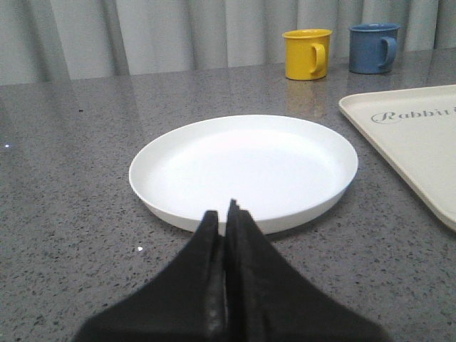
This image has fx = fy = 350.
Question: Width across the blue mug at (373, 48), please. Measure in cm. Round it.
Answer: about 7 centimetres

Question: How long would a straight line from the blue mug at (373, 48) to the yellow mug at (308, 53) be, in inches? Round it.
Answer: about 4 inches

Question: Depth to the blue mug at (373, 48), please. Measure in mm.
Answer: about 539 millimetres

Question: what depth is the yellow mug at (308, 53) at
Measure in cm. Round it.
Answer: about 54 centimetres

